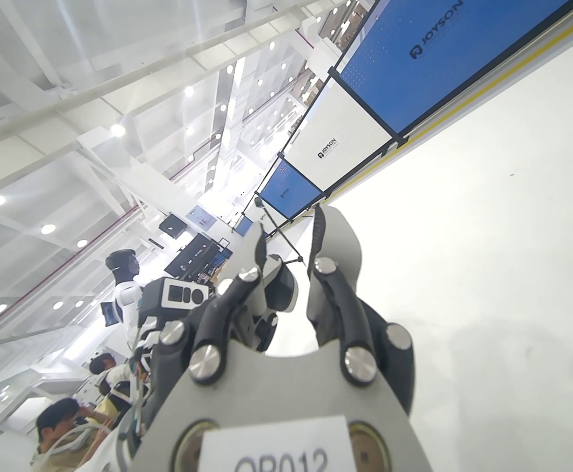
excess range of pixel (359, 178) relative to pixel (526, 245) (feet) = 8
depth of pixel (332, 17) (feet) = 28
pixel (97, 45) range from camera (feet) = 16
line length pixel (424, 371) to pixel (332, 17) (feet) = 41
